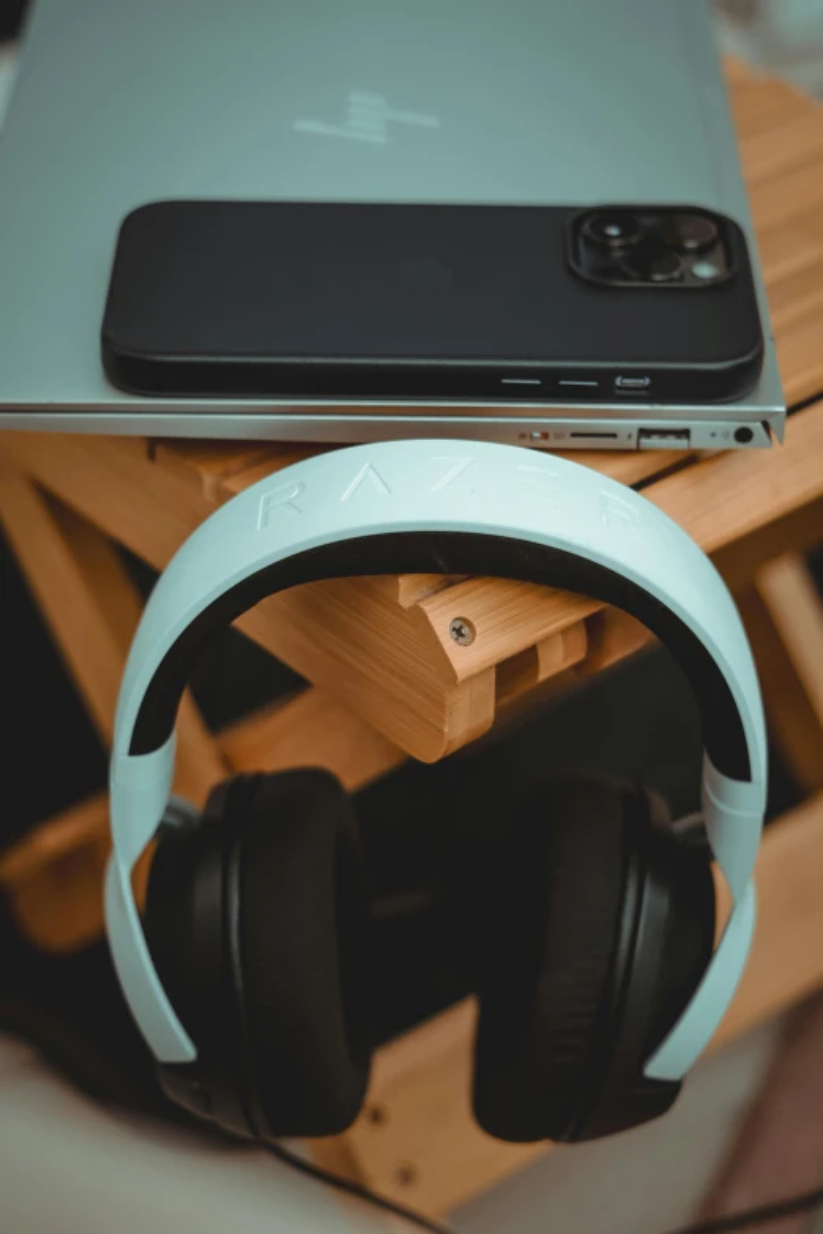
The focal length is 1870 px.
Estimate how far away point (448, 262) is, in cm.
49.2
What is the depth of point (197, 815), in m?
0.488
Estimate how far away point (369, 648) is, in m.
0.473
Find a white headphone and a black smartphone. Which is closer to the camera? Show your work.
White headphone: pixel (442, 536), depth ≈ 42.2 cm
Black smartphone: pixel (434, 304), depth ≈ 48.2 cm
Compare the depths: 42.2 < 48.2
Closer to the camera: white headphone
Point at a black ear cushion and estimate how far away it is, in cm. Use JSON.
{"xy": [305, 954], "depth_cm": 46.6}
